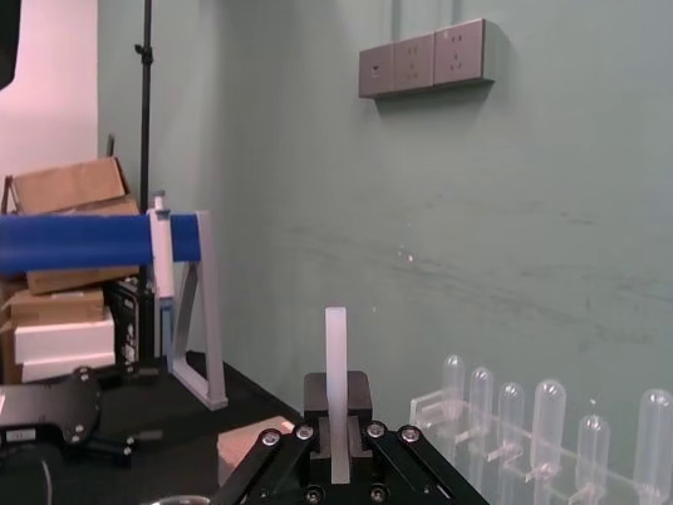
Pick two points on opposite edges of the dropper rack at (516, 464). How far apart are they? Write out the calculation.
Real size ≈ 14.2 cm
Edge pixels: (410, 419), (672, 463)
Apparent size = √((672 - 410)² + (463 - 419)²) = 266 px
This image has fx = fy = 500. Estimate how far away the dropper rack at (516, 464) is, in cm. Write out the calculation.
Depth = focal length × real size / apparent size = 500 × 14.2 / 266 = 26.7 cm
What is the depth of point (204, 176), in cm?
154.9
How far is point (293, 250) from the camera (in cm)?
117.5
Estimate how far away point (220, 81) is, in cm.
144.8
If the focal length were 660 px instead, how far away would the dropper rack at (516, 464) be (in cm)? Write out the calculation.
Depth = focal length × real size / apparent size = 660 × 14.2 / 266 = 35.2 cm
